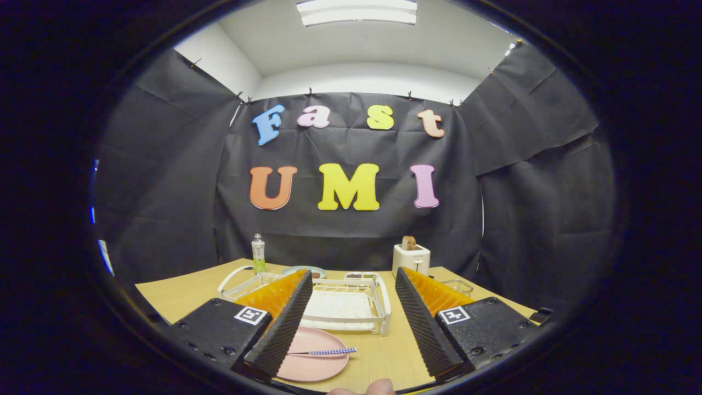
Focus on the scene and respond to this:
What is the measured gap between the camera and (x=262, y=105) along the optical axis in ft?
3.453

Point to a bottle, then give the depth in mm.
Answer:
(258, 253), 648 mm

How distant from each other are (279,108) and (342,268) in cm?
132.9

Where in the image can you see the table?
(181, 293)

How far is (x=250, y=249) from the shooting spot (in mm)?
896

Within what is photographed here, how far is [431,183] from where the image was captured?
3.450 feet

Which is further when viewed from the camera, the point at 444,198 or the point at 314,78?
the point at 314,78

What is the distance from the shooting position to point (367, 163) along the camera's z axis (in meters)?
1.050

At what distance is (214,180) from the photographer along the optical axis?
2.882ft

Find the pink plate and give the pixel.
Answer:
(315, 364)

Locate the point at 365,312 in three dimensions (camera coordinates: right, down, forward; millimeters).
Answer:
(25, 341, 389)

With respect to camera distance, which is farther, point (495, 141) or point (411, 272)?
point (495, 141)

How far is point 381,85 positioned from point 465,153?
0.979 meters

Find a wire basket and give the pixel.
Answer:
(458, 285)

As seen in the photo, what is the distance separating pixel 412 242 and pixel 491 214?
2.156 ft

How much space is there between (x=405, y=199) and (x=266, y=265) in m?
0.915

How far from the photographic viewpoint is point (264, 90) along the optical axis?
118.0cm

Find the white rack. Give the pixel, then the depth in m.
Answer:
[351,301], 0.466 m

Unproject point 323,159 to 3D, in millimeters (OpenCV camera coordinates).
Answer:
(-195, -298, 1027)

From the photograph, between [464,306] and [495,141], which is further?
[495,141]

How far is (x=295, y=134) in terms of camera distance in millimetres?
1033

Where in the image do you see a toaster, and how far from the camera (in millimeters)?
(411, 258), 627 millimeters

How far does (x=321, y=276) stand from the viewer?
702mm
